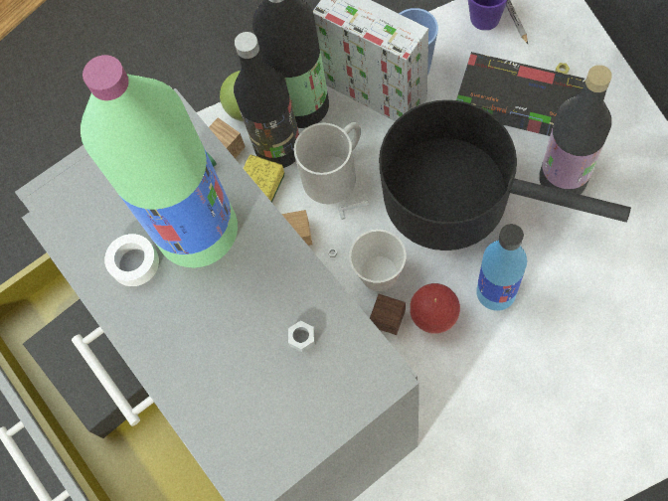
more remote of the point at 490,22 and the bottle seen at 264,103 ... point at 490,22
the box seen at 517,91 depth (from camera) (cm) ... 142
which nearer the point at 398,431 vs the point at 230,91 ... point at 398,431
